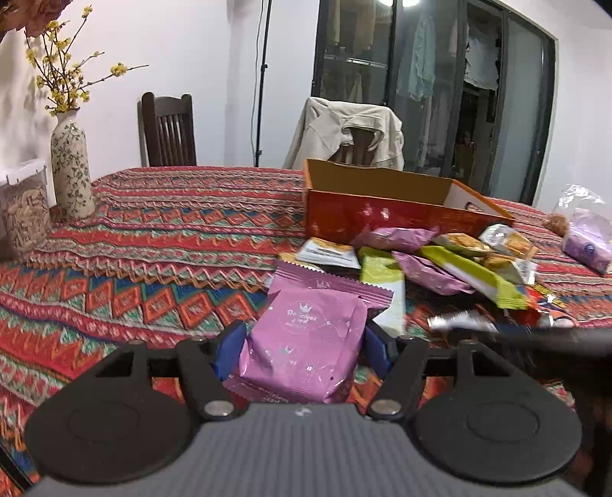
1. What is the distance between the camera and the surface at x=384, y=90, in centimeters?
About 186.3 cm.
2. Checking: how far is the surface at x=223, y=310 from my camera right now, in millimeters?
237 mm, roughly.
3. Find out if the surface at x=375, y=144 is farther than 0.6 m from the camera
Yes
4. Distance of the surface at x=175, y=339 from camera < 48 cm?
Yes
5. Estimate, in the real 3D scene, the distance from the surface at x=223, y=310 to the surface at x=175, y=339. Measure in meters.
Straight line: 0.050 m.
